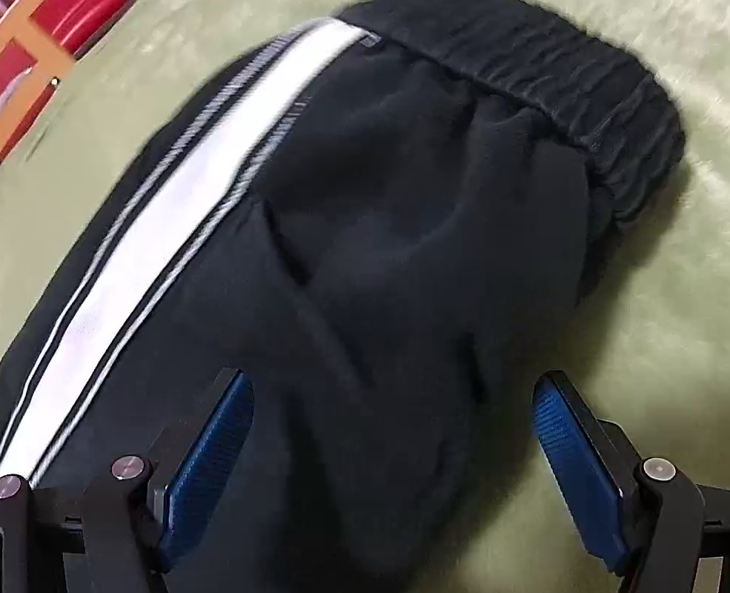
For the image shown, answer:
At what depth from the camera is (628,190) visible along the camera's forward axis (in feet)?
0.367

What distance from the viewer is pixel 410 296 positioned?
4.90 inches

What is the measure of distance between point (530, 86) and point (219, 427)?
12.7 centimetres

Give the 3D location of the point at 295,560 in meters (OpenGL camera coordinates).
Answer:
(-0.022, -0.082, -0.124)

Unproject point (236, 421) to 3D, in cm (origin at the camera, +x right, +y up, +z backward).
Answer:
(-3.0, -3.0, -10.3)

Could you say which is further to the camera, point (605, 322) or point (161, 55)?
point (161, 55)

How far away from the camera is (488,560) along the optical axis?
0.381 feet

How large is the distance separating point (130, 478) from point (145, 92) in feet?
1.669

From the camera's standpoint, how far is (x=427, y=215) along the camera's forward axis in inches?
5.29

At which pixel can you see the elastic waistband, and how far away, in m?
(576, 93), 0.118 m

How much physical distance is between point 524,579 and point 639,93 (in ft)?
0.494

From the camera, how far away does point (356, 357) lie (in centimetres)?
13.1

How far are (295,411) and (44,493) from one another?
0.081 metres

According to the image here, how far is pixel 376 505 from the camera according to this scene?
12.2 cm

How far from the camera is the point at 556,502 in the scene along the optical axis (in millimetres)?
114

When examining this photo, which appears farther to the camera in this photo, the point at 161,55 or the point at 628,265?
the point at 161,55

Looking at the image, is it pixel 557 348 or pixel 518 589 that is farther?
pixel 557 348

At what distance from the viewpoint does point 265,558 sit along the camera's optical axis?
0.126 metres
